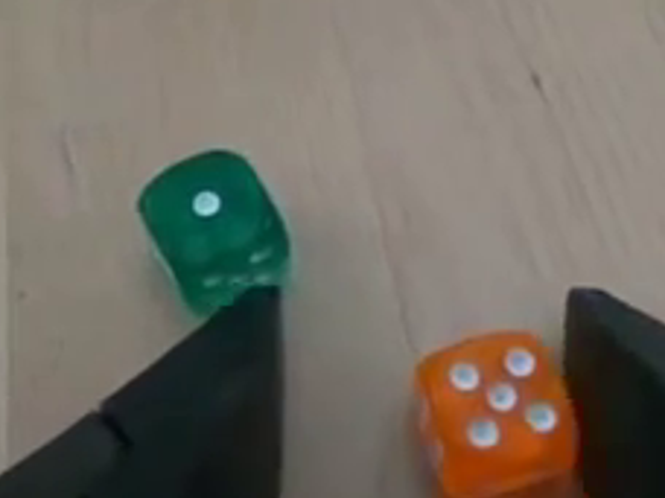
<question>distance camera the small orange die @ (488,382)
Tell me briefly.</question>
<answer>The camera sees the small orange die @ (488,382) at a depth of 3.8 in.</answer>
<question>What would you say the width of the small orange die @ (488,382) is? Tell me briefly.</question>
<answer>The width across the small orange die @ (488,382) works out to 0.6 in.</answer>
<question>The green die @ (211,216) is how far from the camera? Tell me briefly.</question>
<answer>From the viewpoint of this photo, the green die @ (211,216) is 4.0 in away.</answer>
